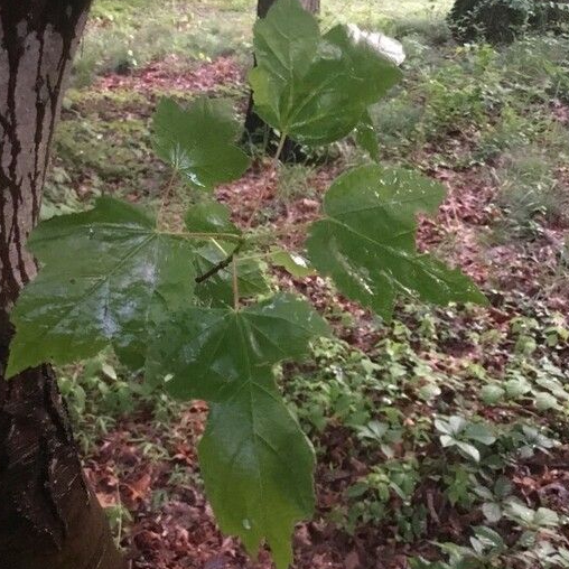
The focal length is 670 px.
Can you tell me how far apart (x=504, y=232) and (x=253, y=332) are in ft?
12.6

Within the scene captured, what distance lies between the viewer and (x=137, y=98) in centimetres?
557

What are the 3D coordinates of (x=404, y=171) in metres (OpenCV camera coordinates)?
(0.13, -0.13, 0.75)

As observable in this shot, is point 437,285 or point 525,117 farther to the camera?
point 525,117

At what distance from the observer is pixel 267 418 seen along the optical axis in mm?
665

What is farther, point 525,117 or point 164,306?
point 525,117

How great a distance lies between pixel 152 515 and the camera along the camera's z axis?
244 centimetres

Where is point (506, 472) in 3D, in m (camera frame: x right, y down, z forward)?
(0.91, 0.76, 2.73)

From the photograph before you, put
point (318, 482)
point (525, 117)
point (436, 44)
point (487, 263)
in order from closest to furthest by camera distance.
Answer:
point (318, 482) → point (487, 263) → point (525, 117) → point (436, 44)

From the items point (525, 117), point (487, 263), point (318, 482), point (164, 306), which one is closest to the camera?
point (164, 306)

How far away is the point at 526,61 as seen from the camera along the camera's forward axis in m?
6.50

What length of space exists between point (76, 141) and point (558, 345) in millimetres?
3346

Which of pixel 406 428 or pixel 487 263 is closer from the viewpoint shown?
pixel 406 428

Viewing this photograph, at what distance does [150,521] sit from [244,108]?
3.83 meters

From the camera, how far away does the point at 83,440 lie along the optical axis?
103 inches

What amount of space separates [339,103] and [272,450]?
1.28 feet

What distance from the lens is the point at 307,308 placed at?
2.36 ft

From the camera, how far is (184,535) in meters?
2.39

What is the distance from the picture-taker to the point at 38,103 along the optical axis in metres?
0.81

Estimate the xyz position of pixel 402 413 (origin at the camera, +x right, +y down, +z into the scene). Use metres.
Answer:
(0.51, 0.56, 2.93)

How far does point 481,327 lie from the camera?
3562mm

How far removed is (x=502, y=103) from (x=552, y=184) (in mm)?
1425

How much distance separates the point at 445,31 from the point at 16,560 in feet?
25.3
